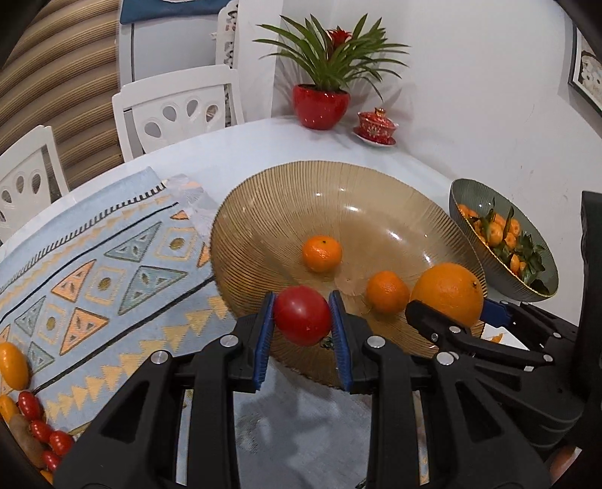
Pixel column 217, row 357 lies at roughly 6.6 cm from the camera.
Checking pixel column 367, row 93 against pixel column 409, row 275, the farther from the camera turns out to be pixel column 367, row 93.
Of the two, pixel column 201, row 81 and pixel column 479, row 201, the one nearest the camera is pixel column 479, row 201.
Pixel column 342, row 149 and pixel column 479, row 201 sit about 32.4 cm from each other.
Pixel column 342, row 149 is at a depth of 50.5 cm.
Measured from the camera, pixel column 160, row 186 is 31.1 cm away.
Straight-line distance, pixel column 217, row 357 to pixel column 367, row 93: 71.4 cm.
